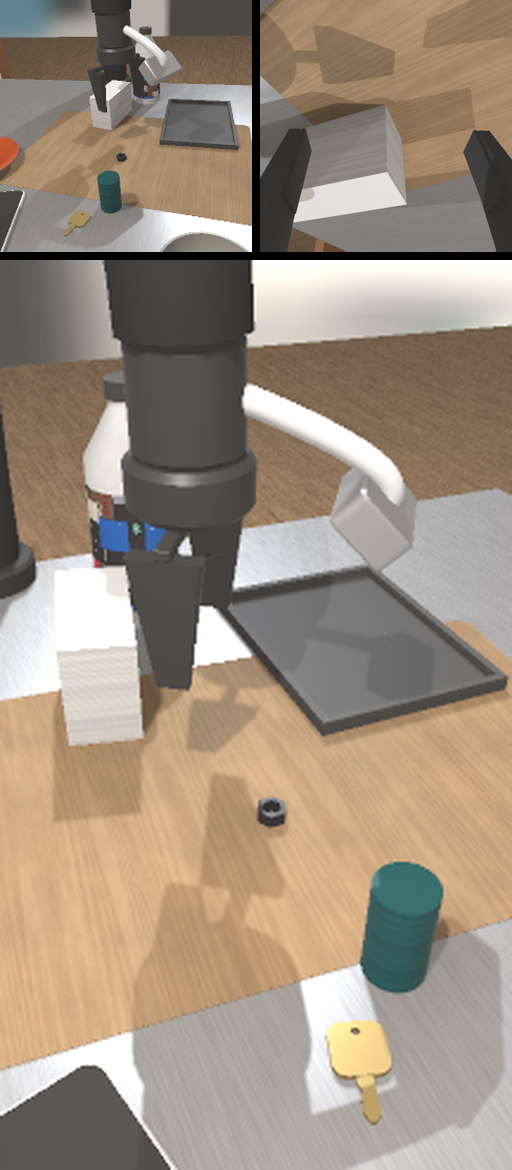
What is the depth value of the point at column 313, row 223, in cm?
It's roughly 37.9 cm from the lens.

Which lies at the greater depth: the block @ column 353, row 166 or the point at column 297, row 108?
Looks like the point at column 297, row 108.

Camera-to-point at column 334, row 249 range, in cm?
Roughly 143.0 cm.

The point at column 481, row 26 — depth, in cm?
It's about 15.4 cm away.

